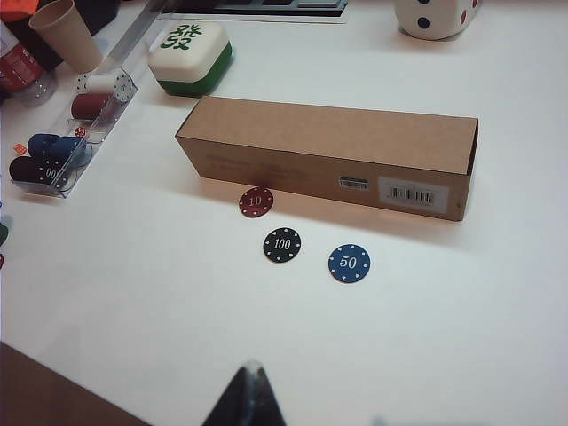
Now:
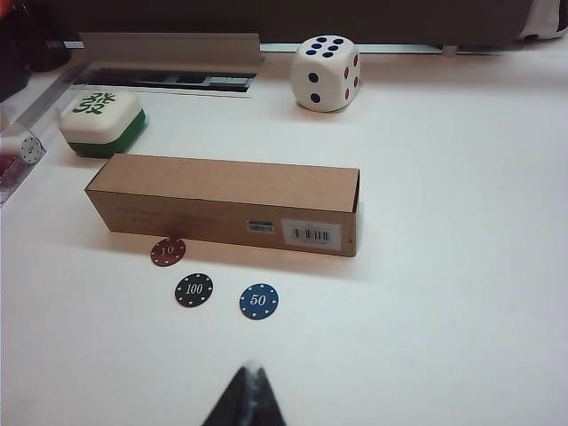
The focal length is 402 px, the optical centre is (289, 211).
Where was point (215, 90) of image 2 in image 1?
[304, 15]
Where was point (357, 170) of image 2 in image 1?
[475, 121]
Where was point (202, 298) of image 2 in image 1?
[290, 255]
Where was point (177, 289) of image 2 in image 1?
[266, 243]
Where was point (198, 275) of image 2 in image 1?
[286, 230]
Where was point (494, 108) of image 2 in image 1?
out of view
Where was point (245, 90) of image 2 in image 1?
[339, 14]
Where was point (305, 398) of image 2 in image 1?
[397, 373]
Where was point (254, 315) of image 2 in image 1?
[343, 278]
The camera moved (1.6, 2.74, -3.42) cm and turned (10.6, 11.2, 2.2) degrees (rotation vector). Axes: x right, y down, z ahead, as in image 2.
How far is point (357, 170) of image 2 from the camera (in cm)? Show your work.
Match in image 1: (475, 121)
Lens distortion: small
Corrected for the turn = (475, 121) rotated by (-10.6, -11.2, -2.2) degrees = (381, 195)
Parallax in y = 195 - 170 = 25 px
Pixels from centre = 195 - 211 = -16 px
Depth = (focal length × move down - pixels from centre × move ahead) / parallax = (402 × 2.74 - (-16) × (-3.42)) / 25 = (1101.48 - 54.72) / 25 = 1046.76 / 25 = 41.9 cm
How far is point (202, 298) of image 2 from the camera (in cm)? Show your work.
Match in image 1: (290, 255)
Lens distortion: small
Corrected for the turn = (290, 255) rotated by (-10.6, -11.2, -2.2) degrees = (212, 336)
Parallax in y = 336 - 298 = 38 px
Pixels from centre = 336 - 211 = 125 px
Depth = (focal length × move down - pixels from centre × move ahead) / parallax = (402 × 2.74 - 125 × (-3.42)) / 38 = (1101.48 - (-427.5)) / 38 = 1528.98 / 38 = 40.2 cm
